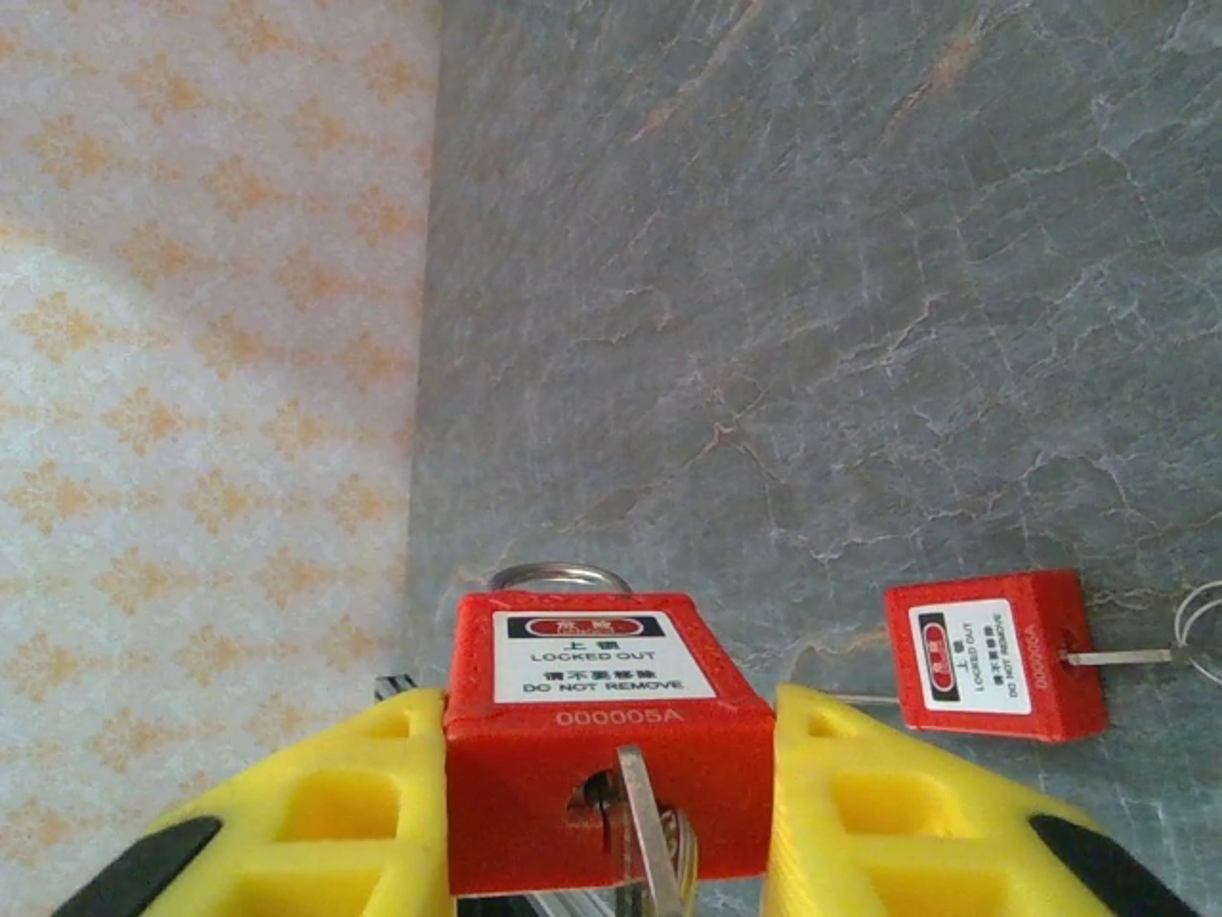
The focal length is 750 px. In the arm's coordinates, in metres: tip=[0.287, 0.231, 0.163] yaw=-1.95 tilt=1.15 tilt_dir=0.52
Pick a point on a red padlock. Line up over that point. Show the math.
Red padlock: pixel (608, 698)
Spot straight below the gripper: (1133, 664)
Offset right in the image ≈ 0.006 m, ignoring height (the point only appears left of the landing spot because of the viewpoint)
Offset up in the image ≈ 0.006 m, ignoring height (the point only appears below the landing spot because of the viewpoint)
Image right, in the arm's axes = (cos(yaw), sin(yaw)) = (cos(-1.95), sin(-1.95)) = (-0.370, -0.929)
Image up, in the arm's axes = (-sin(yaw), cos(yaw)) = (0.929, -0.370)
Move = offset right × image right + offset up × image up = 0.006 × (-0.370, -0.929) + 0.006 × (0.929, -0.370) = (0.003, -0.008) m
New position = tip + move = (0.287, 0.231) + (0.003, -0.008) = (0.290, 0.223) m
Distance to move = √(0.003² + (-0.008)²) = 0.009 m
Lined up before the move (within 0.02 m)? 0.009 < 0.02, so yes
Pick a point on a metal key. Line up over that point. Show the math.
Metal key: pixel (650, 841)
Spot straight below the gripper: (1133, 664)
Offset right in the image ≈ 0.020 m, ignoring height (the point only appears left of the landing spot because of the viewpoint)
Offset up in the image ≈ -0.005 m
Image right, in the arm's axes = (cos(yaw), sin(yaw)) = (cos(-1.95), sin(-1.95)) = (-0.370, -0.929)
Image up, in the arm's axes = (-sin(yaw), cos(yaw)) = (0.929, -0.370)
Move = offset right × image right + offset up × image up = 0.020 × (-0.370, -0.929) + (-0.005) × (0.929, -0.370) = (-0.012, -0.017) m
New position = tip + move = (0.287, 0.231) + (-0.012, -0.017) = (0.275, 0.214) m
Distance to move = √((-0.012)² + (-0.017)²) = 0.021 m
Lined up before the move (within 0.02 m)? 0.021 ≥ 0.02, so no
